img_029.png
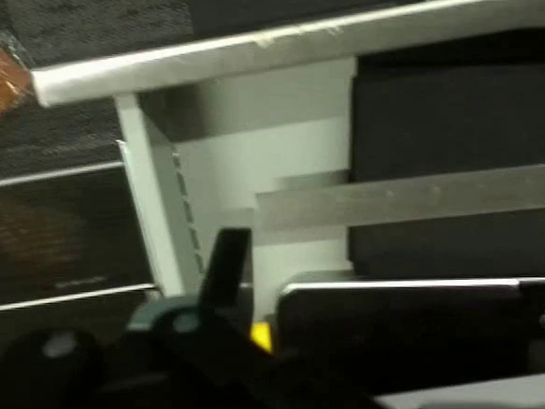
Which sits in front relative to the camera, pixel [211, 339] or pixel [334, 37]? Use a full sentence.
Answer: Between pixel [211, 339] and pixel [334, 37], the one closer to the camera is pixel [211, 339].
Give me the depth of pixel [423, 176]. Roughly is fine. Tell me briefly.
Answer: Pixel [423, 176] lies at roughly 402 mm from the camera.
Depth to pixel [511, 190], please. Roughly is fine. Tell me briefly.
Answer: Pixel [511, 190] is at a depth of 398 mm.
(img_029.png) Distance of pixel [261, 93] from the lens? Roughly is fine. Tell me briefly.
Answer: Looking through the camera, pixel [261, 93] is about 398 mm away.
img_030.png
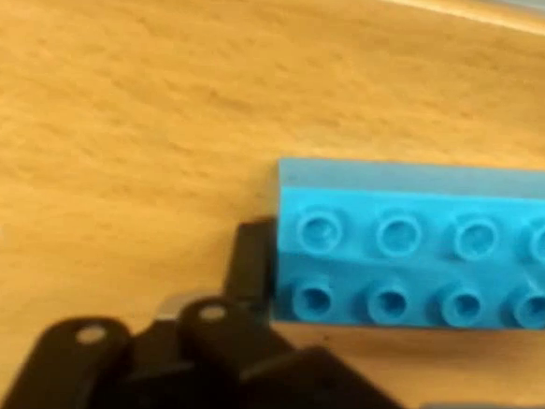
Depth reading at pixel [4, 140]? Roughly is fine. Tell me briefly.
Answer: Pixel [4, 140] is at a depth of 161 mm.
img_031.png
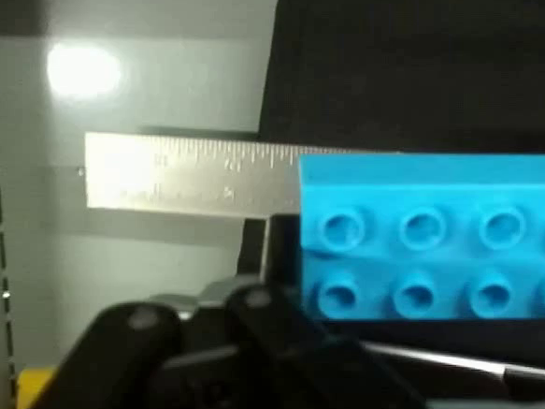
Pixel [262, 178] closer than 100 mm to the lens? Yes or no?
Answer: No.
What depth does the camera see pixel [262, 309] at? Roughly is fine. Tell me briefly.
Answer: Pixel [262, 309] lies at roughly 117 mm from the camera.
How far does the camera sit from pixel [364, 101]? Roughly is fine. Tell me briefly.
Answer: The depth at pixel [364, 101] is 250 mm.
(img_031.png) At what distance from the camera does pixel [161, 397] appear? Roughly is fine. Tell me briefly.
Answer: The z-distance from the camera to pixel [161, 397] is 111 mm.
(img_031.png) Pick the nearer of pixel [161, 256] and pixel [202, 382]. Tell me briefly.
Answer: Depth-wise, of pixel [161, 256] and pixel [202, 382], the nearer is pixel [202, 382].
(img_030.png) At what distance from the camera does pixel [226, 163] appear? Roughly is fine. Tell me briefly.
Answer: Along the camera's viewing axis, pixel [226, 163] is 166 mm out.
